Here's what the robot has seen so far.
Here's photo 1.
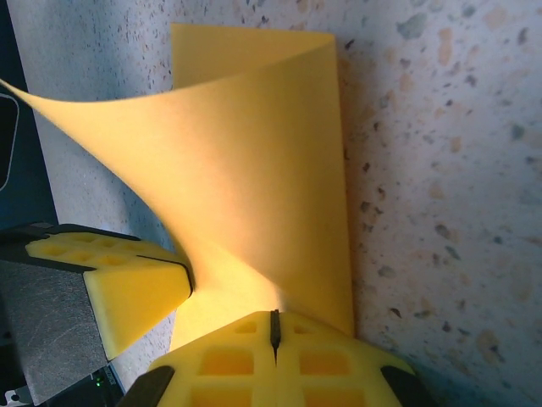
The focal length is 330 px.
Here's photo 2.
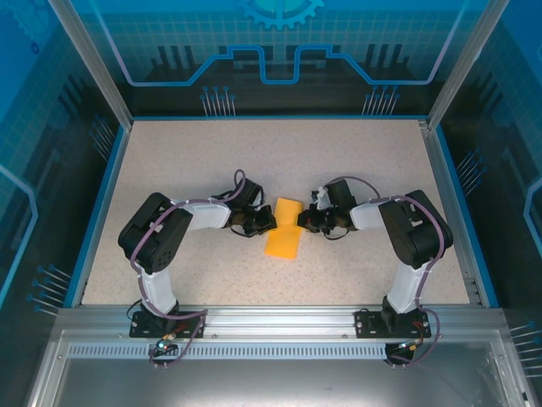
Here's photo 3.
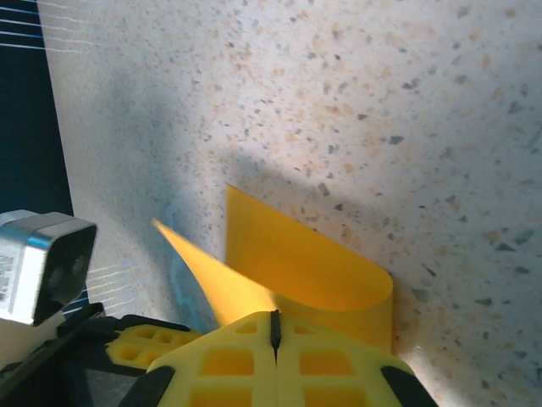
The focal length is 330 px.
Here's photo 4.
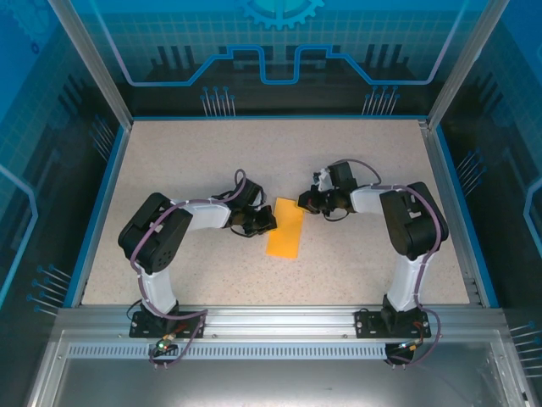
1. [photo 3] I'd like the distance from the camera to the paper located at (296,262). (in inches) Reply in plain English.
It's roughly 4.7 inches from the lens.
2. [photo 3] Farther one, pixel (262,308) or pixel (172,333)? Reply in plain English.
Pixel (172,333) is further.
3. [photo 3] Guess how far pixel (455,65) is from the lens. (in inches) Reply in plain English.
Roughly 2.7 inches from the viewpoint.
